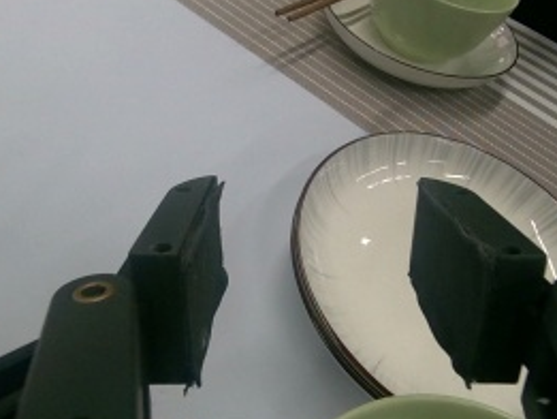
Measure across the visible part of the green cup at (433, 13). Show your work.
Real span ≈ 10.4 cm
Edges: (372, 13), (508, 13)
Span in the image = 508 - 372 = 136 px
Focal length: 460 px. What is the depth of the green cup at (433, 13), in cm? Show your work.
Depth = focal length * real span / span in the image = 460 * 10.4 / 136 = 35.2 cm
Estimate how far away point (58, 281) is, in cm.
22.1
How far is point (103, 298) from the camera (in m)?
0.074
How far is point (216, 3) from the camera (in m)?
0.397
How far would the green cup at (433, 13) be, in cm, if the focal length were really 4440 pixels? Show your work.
Depth = focal length * real span / span in the image = 4440 * 10.4 / 136 = 339.5 cm
